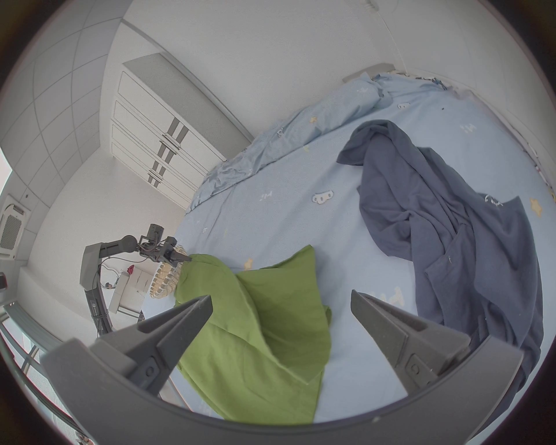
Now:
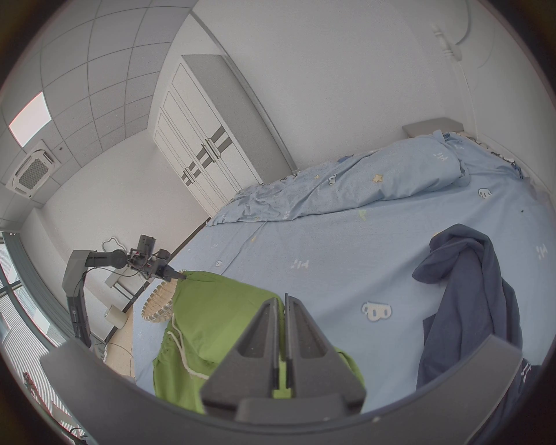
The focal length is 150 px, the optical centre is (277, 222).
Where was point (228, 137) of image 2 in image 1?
[184, 126]
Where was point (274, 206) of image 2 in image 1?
[239, 169]
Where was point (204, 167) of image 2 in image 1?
[168, 162]
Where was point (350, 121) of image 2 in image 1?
[294, 84]
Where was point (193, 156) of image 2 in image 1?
[154, 155]
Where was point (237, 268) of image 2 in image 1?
[220, 223]
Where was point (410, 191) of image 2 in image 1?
[340, 121]
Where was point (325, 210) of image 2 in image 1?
[279, 156]
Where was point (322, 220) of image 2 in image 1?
[277, 164]
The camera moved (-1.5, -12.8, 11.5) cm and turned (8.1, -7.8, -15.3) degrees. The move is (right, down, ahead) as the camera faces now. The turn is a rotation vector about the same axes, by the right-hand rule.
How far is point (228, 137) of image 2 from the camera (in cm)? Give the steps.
Match in image 1: (184, 126)
Lens distortion: too large to triangulate
Estimated depth ≈ 119.1 cm
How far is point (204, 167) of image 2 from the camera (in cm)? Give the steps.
Match in image 1: (168, 162)
Lens distortion: too large to triangulate
Estimated depth ≈ 163.9 cm
